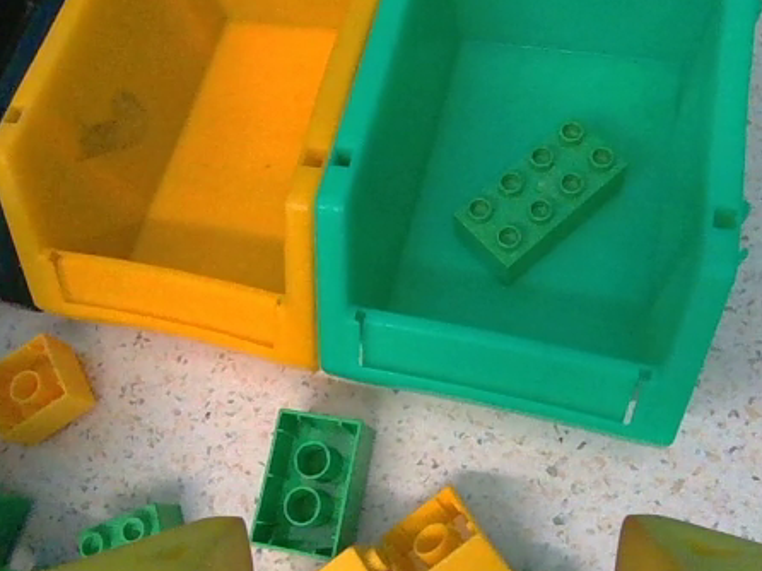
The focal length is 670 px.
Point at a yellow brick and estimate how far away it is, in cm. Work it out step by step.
Location: (38, 390)
Opposite edges: (12, 354), (59, 430)
Apparent size = sqrt((59 - 12)^2 + (430 - 354)^2) = 89 px
Real size ≈ 3.6 cm
Distance = focal length * real size / apparent size = 670 * 3.6 / 89 = 27.1 cm
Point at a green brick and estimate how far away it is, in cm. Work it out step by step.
Location: (544, 197)
Opposite edges: (479, 251), (606, 146)
Apparent size = sqrt((606 - 479)^2 + (251 - 146)^2) = 165 px
Real size ≈ 6.4 cm
Distance = focal length * real size / apparent size = 670 * 6.4 / 165 = 26.0 cm
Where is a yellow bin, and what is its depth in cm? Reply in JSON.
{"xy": [159, 146], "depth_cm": 30.0}
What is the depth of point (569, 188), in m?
0.255
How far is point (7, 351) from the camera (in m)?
0.295
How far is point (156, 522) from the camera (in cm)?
23.9
